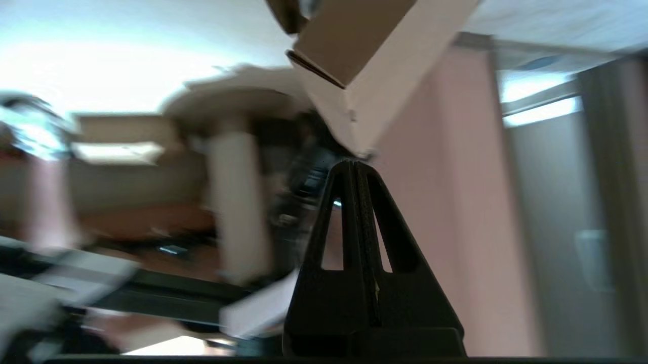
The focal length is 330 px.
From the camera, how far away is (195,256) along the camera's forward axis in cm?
101.2

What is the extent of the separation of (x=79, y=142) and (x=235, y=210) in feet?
1.258

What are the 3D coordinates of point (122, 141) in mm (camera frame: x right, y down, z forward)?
(-481, -108, 780)

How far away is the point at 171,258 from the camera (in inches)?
38.50

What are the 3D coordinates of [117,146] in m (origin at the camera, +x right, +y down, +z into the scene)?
(-0.492, -0.094, 0.776)

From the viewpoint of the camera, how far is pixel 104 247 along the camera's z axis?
0.910 metres

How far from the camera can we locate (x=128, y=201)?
0.921 m

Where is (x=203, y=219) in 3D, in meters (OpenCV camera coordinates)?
(-0.365, 0.099, 0.993)

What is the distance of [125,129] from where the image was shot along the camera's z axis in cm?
78.3

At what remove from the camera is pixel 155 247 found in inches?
37.67

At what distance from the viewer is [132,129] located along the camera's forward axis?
790 millimetres

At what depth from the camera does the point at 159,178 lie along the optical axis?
0.945 metres

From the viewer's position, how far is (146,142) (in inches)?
31.47

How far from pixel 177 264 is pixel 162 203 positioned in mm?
192
